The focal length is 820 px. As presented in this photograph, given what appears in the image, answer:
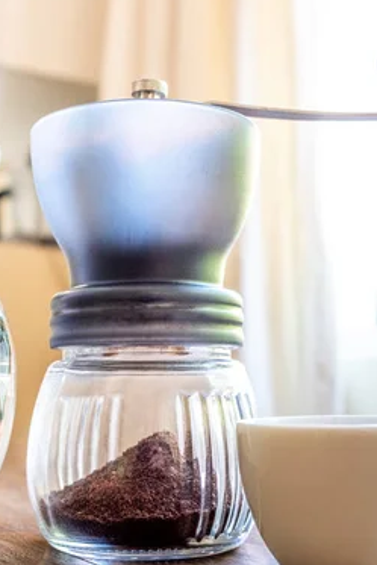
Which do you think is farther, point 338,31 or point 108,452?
point 338,31

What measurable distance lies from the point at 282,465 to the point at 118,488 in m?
0.12

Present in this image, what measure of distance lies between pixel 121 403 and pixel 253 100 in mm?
1121

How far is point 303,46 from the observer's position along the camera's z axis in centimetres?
143

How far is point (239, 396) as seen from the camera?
1.70 feet

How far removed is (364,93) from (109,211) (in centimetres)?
104

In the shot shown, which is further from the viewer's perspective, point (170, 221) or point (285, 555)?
point (170, 221)

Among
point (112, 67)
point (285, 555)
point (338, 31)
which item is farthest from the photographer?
point (112, 67)

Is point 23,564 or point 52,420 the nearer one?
point 23,564

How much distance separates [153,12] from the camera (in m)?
1.84

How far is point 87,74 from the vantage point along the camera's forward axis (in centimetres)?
208

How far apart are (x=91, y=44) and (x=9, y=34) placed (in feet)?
0.73

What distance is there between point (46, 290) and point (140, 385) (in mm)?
1521

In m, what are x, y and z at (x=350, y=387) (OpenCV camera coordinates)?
(0.28, 0.18, 1.41)

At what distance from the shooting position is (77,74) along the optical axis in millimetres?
2062

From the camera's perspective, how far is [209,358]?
51cm

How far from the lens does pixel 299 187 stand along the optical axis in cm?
141

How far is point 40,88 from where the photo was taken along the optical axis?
2106mm

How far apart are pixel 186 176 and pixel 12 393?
17 cm

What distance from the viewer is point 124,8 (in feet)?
6.31

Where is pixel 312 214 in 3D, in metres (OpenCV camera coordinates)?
(0.21, -0.11, 1.38)

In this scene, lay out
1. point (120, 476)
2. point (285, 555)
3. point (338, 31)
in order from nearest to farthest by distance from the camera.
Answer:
point (285, 555), point (120, 476), point (338, 31)

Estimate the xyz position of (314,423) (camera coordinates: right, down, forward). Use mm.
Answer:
(71, 80, 462)
